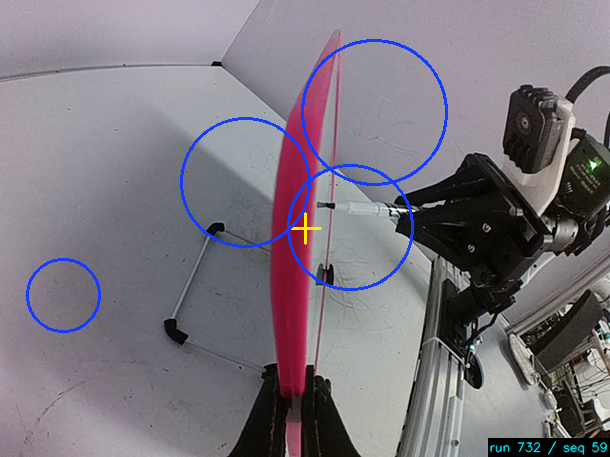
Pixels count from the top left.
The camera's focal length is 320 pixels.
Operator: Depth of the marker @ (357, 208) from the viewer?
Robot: 197 millimeters
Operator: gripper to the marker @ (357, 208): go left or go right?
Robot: right
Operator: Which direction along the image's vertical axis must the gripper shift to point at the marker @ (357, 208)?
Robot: up
